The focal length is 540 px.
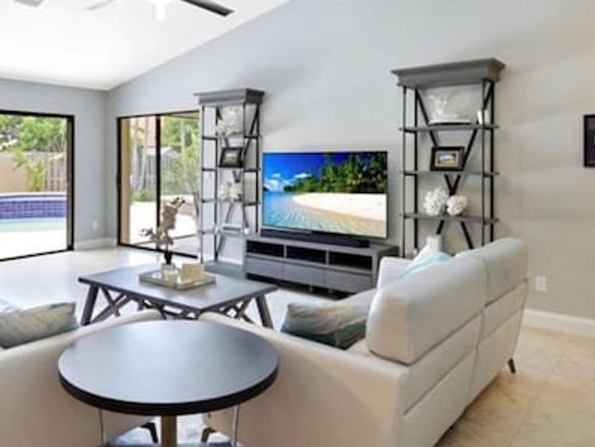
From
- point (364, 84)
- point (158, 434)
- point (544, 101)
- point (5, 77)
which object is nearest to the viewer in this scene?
point (158, 434)

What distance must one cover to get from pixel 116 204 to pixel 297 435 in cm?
660

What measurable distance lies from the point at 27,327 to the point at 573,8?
174 inches

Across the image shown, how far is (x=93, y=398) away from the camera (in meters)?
1.52

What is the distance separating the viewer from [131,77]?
7420 millimetres

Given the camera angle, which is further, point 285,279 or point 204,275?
point 285,279

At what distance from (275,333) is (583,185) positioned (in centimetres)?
327

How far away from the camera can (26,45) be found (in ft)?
18.4

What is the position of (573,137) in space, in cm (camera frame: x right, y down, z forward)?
(209, -66, 448)

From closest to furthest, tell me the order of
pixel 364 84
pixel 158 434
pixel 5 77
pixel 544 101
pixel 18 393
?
pixel 18 393 → pixel 158 434 → pixel 544 101 → pixel 364 84 → pixel 5 77

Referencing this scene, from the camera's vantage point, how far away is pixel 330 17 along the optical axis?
5.58 metres

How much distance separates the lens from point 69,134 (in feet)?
24.4

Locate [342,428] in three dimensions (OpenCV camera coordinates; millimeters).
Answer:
(153, 726, 1954)

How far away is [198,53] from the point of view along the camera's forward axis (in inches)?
264

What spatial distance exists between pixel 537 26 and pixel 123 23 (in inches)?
153

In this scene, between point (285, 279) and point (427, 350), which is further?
point (285, 279)

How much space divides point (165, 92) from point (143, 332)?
560 cm

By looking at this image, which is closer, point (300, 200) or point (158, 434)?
point (158, 434)

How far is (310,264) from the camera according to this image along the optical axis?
5405mm

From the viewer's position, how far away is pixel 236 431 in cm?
212

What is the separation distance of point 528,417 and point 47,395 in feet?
7.73

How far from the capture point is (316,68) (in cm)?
571

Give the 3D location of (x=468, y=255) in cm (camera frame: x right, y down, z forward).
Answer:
(83, 16, 280)
